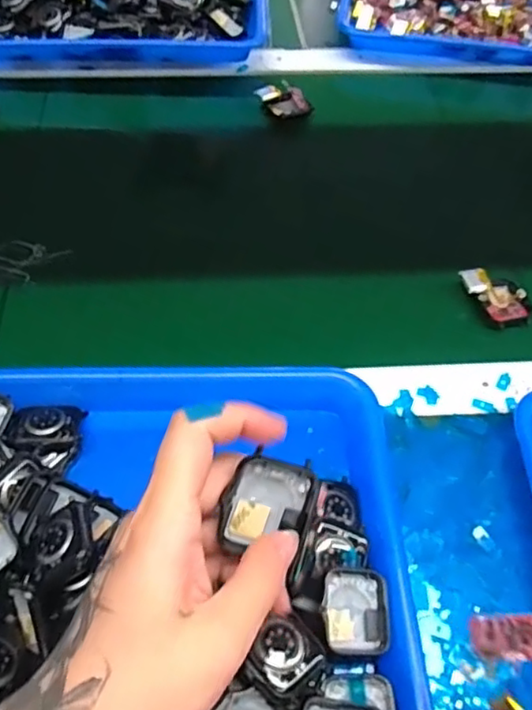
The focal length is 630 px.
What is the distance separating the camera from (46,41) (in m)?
0.644

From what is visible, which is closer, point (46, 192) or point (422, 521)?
point (422, 521)

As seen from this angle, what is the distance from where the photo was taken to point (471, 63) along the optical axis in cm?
69.5

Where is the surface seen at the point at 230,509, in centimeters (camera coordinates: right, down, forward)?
(-1.5, 6.6, 26.3)

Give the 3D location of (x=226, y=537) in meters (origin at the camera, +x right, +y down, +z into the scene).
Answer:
(-0.017, 0.079, 0.266)

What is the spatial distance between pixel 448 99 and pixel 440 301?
0.292 metres

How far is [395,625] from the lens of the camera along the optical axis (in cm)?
32.7

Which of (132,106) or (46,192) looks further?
(46,192)

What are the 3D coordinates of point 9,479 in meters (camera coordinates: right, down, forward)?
(-0.147, 0.072, 0.349)

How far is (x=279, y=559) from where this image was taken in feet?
0.839

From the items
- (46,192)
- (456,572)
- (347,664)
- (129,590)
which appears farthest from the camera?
(46,192)

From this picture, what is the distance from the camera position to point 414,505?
38.7cm

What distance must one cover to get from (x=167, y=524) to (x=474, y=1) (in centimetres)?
74.1

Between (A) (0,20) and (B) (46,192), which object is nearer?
(A) (0,20)

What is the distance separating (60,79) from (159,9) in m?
0.127

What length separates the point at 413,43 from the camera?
2.304 feet

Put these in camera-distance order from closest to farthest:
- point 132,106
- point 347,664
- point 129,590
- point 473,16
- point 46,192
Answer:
point 129,590 → point 347,664 → point 132,106 → point 473,16 → point 46,192

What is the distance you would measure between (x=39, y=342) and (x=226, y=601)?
32.6 cm

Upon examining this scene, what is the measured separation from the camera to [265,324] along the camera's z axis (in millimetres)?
557

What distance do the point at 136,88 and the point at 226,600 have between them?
0.602m

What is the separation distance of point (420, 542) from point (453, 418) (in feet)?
0.324

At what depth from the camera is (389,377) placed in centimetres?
44.7

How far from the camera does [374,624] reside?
33.2 centimetres
